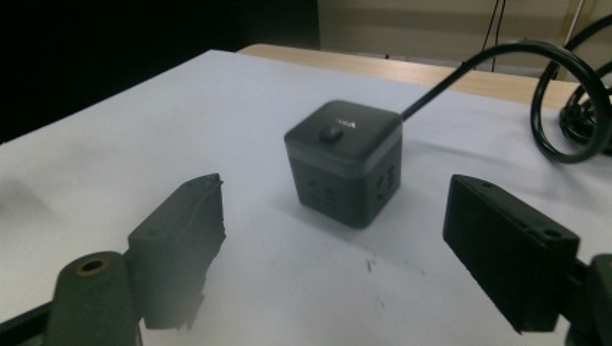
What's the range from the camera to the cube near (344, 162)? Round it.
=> ~7 inches.
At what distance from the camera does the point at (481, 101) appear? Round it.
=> ~12 inches.
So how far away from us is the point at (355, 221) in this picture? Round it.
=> ~8 inches.
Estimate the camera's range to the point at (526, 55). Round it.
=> ~46 inches.
